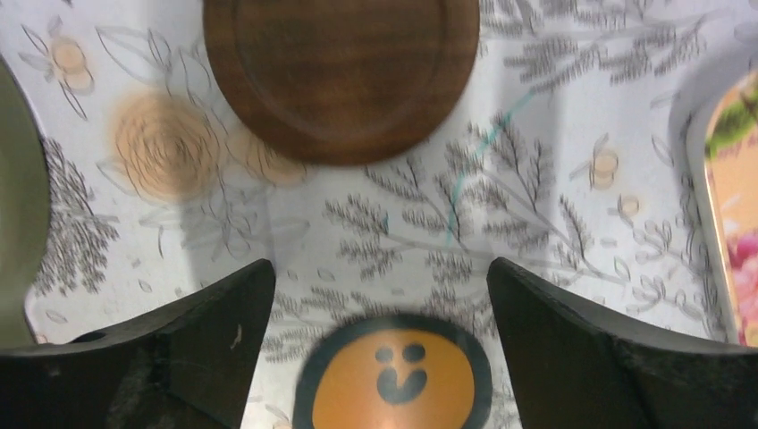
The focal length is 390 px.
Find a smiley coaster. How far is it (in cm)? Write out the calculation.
Pixel: (396, 375)
Opposite edges: (303, 371), (490, 371)
Size in the image = 490 − 303 = 187 px
Actual size ≈ 7.9 cm
Depth = focal length × actual size / size in the image = 390 × 7.9 / 187 = 16.5 cm
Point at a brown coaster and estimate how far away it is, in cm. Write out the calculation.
Pixel: (341, 71)
Opposite edges: (218, 82), (466, 82)
Size in the image = 466 − 218 = 248 px
Actual size ≈ 8.3 cm
Depth = focal length × actual size / size in the image = 390 × 8.3 / 248 = 13.1 cm
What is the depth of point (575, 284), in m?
0.155
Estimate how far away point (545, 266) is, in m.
0.152
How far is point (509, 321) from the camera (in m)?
0.126
